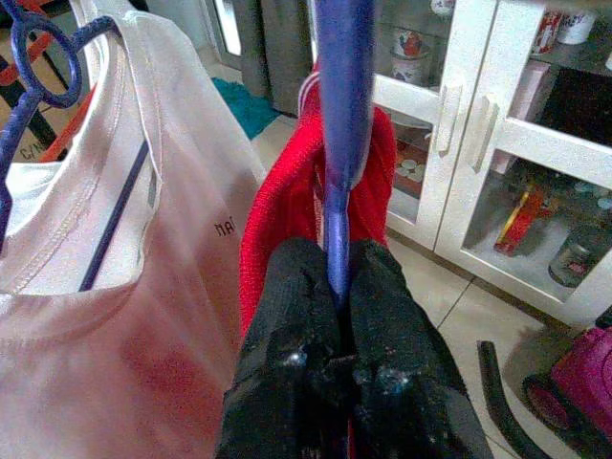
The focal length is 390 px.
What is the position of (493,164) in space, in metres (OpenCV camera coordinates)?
(0.358, -0.116, 0.731)

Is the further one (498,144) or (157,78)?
(498,144)

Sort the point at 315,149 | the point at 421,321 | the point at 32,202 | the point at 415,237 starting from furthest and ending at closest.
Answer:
the point at 415,237 → the point at 32,202 → the point at 315,149 → the point at 421,321

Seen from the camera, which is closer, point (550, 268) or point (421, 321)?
point (421, 321)

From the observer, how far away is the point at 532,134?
2.076ft

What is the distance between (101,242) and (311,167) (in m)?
0.19

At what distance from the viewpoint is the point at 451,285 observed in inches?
38.57

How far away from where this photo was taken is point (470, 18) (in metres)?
0.58

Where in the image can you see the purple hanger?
(338,125)

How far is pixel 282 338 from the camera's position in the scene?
61 millimetres

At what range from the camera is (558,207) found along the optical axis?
2.553ft

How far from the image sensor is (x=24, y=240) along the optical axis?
20.1 cm

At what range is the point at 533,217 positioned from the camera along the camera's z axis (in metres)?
0.83

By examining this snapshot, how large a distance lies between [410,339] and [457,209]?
2.776 feet

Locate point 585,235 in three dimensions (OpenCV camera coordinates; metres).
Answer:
(0.557, 0.019, 0.763)

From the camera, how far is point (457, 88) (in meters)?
0.66

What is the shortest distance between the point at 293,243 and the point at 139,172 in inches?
8.59

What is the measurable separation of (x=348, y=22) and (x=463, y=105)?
69.2 cm
